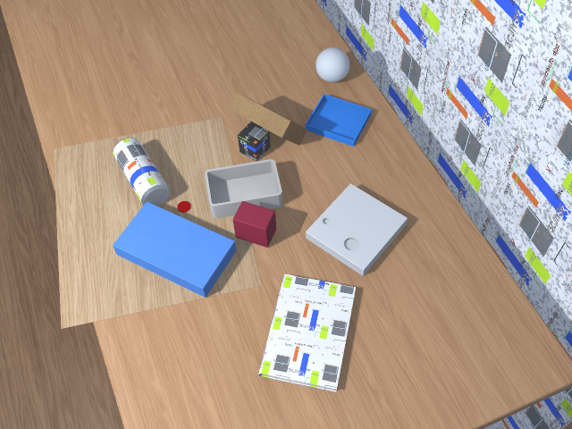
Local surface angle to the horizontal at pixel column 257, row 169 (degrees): 90
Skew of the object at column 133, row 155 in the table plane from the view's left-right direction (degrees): 59
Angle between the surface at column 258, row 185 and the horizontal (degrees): 0
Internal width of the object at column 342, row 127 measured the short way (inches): 3
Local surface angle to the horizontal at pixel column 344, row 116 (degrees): 0
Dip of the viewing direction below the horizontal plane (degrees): 56
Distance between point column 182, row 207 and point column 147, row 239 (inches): 4
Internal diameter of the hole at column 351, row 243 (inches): 1
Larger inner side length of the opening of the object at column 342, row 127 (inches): 4
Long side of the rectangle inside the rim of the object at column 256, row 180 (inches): 5
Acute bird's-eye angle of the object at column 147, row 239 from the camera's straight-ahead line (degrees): 59
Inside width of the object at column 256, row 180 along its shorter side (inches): 3
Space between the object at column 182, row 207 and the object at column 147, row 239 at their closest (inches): 1
